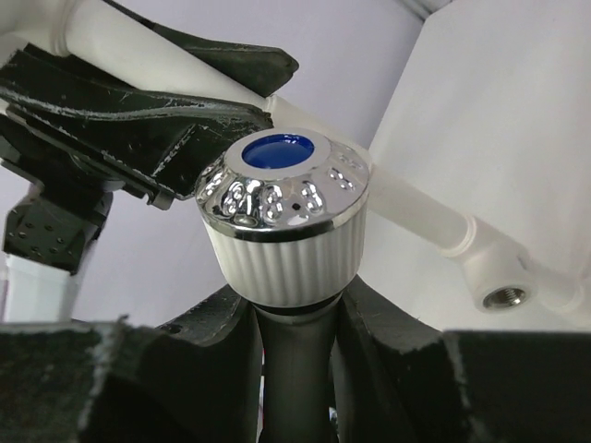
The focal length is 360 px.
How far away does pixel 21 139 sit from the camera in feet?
0.79

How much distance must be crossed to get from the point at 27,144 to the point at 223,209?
24.2cm

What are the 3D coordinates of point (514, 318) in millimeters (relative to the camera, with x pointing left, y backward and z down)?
(-221, -354, 101)

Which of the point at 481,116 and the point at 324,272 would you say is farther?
the point at 481,116

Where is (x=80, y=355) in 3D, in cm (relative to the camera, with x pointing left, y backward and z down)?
(2.0, -3.3, 1.3)

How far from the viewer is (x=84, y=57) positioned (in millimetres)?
156

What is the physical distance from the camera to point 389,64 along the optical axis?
2.720 feet

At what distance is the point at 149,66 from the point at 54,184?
170mm

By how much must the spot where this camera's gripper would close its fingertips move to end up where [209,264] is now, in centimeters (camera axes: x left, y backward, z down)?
(16.8, -56.4, 7.4)

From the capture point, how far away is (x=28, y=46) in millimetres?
156

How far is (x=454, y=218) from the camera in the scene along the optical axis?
0.747 feet

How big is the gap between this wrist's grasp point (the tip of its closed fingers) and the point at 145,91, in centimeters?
9.5

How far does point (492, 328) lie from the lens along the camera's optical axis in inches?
14.68

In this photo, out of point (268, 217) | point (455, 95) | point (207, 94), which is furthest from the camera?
point (455, 95)

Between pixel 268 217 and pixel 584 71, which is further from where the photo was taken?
pixel 584 71

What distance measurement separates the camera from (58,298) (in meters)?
0.30

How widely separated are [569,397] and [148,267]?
0.71m

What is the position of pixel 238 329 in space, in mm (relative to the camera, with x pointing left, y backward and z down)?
(12, -78, 24)

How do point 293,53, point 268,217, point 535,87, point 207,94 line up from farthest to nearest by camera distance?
point 293,53 > point 535,87 > point 207,94 > point 268,217

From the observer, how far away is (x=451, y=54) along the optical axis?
66.6cm

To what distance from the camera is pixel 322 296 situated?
85 millimetres

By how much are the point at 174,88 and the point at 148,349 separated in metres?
0.14

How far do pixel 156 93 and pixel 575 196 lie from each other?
397 mm

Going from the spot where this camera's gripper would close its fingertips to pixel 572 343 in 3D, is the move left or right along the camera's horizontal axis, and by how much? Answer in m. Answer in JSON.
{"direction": "right", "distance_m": 0.027}

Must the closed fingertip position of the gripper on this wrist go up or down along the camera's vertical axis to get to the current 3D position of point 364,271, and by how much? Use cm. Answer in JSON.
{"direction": "down", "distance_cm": 7.3}

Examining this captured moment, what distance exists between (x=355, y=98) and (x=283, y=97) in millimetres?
168

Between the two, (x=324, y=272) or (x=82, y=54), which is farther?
(x=82, y=54)
